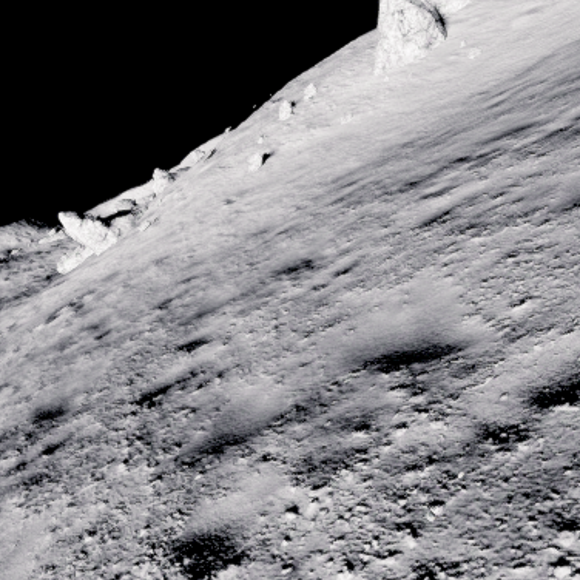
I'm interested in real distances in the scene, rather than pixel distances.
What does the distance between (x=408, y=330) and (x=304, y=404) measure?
1.07 m

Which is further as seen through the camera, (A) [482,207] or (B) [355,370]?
(A) [482,207]

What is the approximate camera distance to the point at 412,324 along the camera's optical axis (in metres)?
4.16

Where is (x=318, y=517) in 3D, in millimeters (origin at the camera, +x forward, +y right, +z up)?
(2745, 168, -1299)

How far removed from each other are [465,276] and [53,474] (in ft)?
15.5

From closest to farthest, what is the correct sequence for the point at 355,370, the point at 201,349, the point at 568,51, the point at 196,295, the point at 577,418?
the point at 577,418
the point at 355,370
the point at 201,349
the point at 196,295
the point at 568,51

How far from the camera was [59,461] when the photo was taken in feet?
18.9

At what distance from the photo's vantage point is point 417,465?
267 centimetres

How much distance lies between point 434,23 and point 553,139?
1348 centimetres

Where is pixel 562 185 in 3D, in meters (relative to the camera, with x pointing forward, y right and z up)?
(4.94, 2.88, 1.11)

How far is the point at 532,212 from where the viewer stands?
477cm

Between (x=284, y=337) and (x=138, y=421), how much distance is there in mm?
1832

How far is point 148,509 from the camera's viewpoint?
12.6 feet

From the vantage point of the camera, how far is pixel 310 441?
346 cm

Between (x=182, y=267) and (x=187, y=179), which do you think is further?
(x=187, y=179)

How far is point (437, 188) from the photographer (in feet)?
24.2

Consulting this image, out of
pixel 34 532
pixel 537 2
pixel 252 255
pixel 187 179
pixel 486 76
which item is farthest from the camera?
pixel 187 179

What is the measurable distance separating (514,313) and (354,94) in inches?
652

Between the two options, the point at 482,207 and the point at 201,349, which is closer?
the point at 482,207

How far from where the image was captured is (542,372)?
8.94 feet

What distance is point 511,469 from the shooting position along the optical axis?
7.44 ft

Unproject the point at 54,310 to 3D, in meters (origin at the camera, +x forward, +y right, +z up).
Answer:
(15.73, -6.80, -0.67)

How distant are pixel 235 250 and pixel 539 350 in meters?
8.83
